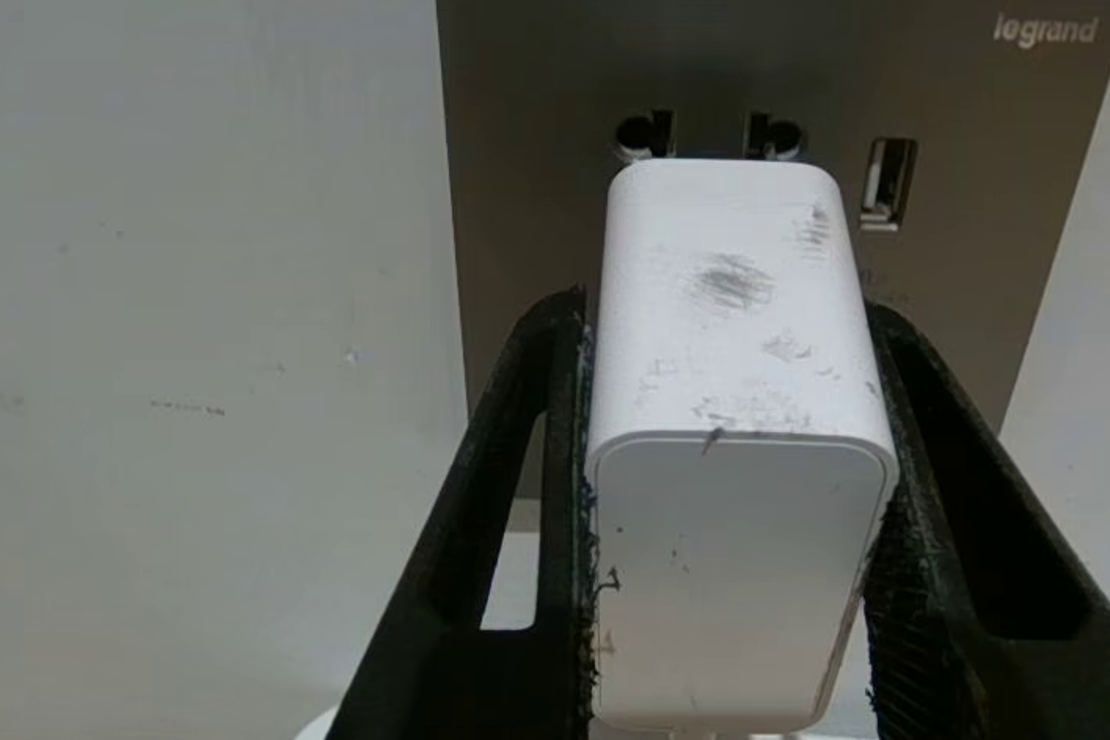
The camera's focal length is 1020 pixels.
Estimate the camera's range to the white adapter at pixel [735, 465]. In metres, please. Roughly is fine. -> 0.09 metres
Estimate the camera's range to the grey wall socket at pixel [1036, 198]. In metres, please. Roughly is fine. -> 0.14 metres
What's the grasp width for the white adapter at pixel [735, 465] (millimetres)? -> 29 millimetres
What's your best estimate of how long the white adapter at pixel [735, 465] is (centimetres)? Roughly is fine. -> 7 centimetres
